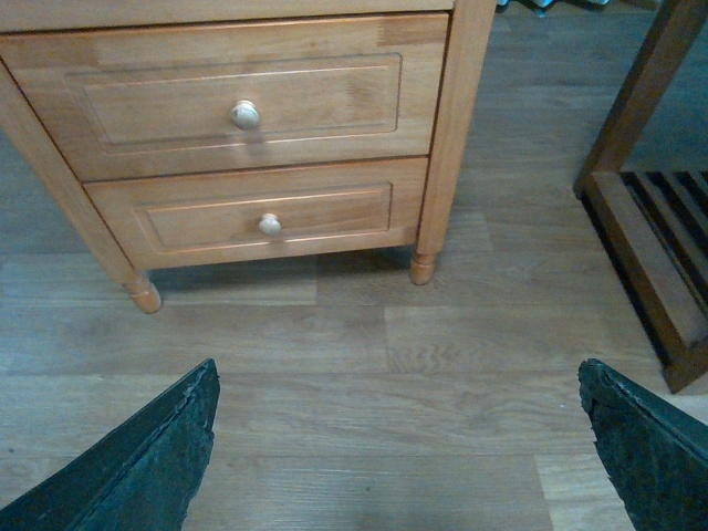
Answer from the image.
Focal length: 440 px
how far left-right is the drawer at (131, 102) relative to the hand
(Unit: inches) 8 inches left to line up with the drawer at (131, 102).
The gripper needs to line up with the round wooden knob at (245, 115); what side-to-side move does that take, in inches? Looks like 4 inches left.
From the fingertips, how far forward (along the gripper axis) is the round wooden knob at (245, 115), in inches? Still 13 inches.
Estimate how much forward motion is left before the fingertips come level with the drawer at (131, 102). (Unit: inches) Still 13 inches.
